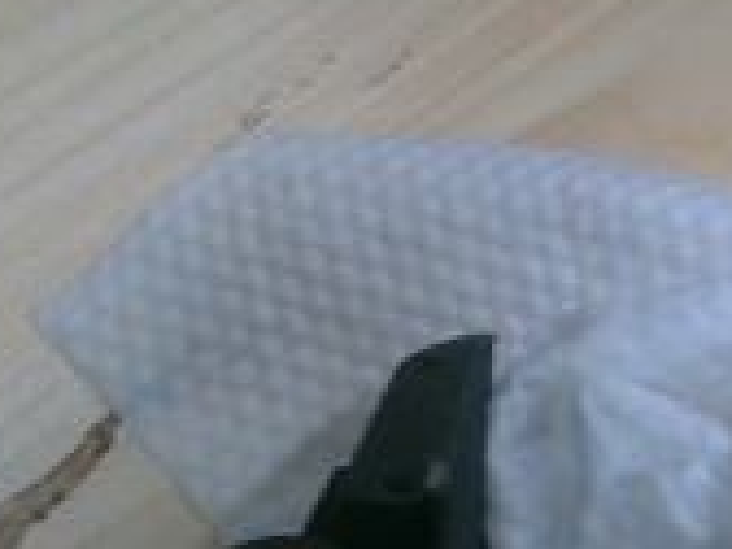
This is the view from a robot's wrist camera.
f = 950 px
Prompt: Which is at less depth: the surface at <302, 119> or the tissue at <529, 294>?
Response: The tissue at <529, 294>.

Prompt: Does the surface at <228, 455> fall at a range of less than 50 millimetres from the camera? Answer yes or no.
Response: No.

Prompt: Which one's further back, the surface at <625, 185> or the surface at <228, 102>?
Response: The surface at <228, 102>.

